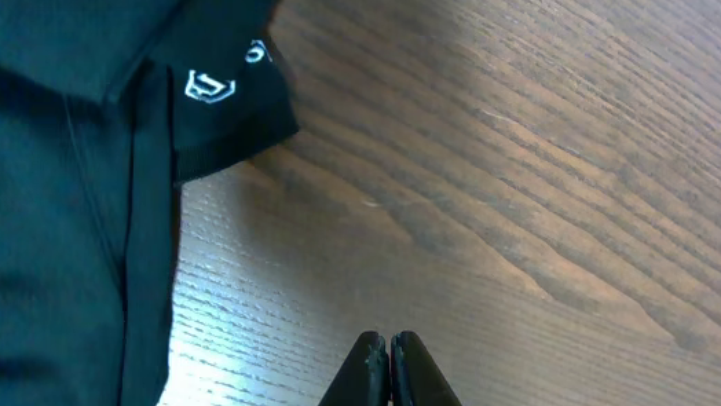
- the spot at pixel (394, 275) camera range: 195 millimeters
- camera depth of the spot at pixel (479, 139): 203 millimeters
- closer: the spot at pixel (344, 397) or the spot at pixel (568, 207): the spot at pixel (344, 397)
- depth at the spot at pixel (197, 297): 177 millimeters
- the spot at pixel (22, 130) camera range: 144 millimeters
